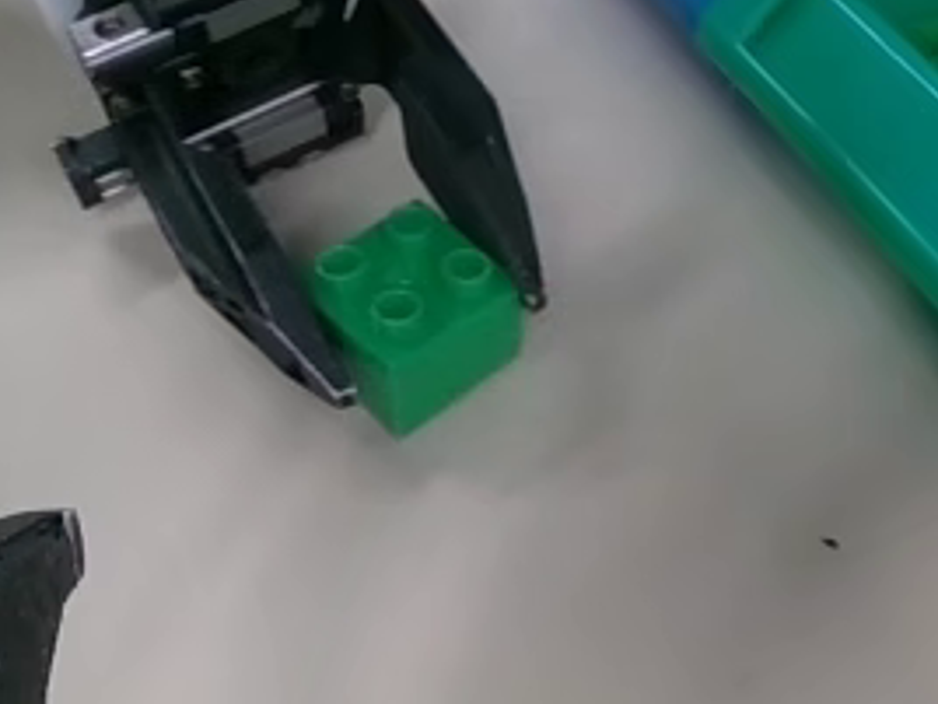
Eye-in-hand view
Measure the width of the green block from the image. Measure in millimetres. It's about 31 millimetres across.
